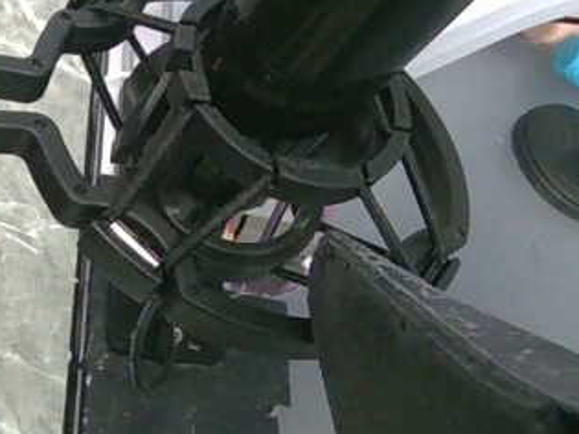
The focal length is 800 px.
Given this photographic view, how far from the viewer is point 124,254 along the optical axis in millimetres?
141

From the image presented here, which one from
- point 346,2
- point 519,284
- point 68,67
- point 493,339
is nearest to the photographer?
point 493,339

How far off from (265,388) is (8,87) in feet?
1.175

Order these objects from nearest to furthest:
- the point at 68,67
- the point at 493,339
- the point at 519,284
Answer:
the point at 493,339, the point at 68,67, the point at 519,284

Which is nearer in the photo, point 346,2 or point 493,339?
point 493,339

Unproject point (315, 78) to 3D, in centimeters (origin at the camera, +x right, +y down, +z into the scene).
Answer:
(0.4, -2.5, 14.3)

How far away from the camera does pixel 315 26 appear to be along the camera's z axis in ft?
0.442

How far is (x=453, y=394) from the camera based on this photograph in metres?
0.096

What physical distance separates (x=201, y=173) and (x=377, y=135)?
0.039 m

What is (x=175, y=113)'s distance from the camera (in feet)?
0.481

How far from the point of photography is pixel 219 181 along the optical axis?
0.149m

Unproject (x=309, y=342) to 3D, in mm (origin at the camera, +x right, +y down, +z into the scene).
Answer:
(3, 24, 159)

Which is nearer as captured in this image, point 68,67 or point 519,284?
point 68,67

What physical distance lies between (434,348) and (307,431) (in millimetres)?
398

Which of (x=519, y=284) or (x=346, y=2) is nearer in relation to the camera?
(x=346, y=2)

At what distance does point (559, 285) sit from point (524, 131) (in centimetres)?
12.9

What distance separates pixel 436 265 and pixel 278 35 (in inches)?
2.63

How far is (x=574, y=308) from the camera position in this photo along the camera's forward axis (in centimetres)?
63.3

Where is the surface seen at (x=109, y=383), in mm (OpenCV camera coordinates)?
(-100, 93, 439)

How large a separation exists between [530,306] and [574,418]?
559mm

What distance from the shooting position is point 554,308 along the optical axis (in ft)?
2.047

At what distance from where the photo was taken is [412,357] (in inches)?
4.17

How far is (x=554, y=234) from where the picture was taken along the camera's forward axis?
0.661 metres
